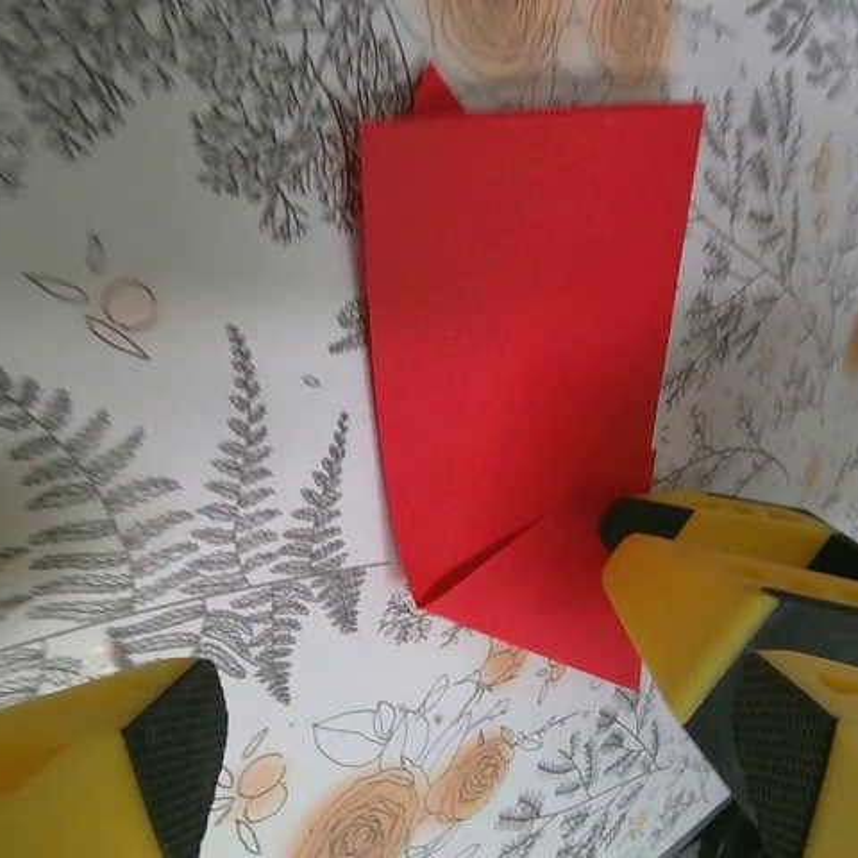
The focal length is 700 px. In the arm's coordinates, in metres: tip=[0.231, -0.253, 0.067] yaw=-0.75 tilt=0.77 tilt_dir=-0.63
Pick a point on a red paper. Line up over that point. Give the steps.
Red paper: pixel (522, 233)
Where the gripper would land: (277, 543)
Offset right in the image ≈ 0.060 m
Offset up in the image ≈ 0.052 m
Image right, in the arm's axes = (cos(yaw), sin(yaw)) = (cos(-0.75), sin(-0.75)) = (0.732, -0.682)
Image up, in the arm's axes = (-sin(yaw), cos(yaw)) = (0.682, 0.732)
Move = offset right · image right + offset up · image up = 0.060 · (0.732, -0.682) + 0.052 · (0.682, 0.732) = (0.079, -0.003) m
Target = tip + move = (0.231, -0.253) + (0.079, -0.003) = (0.310, -0.256) m
Length of the move = √(0.079² + (-0.003)²) = 0.079 m
Lined up to begin with (within 0.02 m)? 0.079 ≥ 0.02, so no
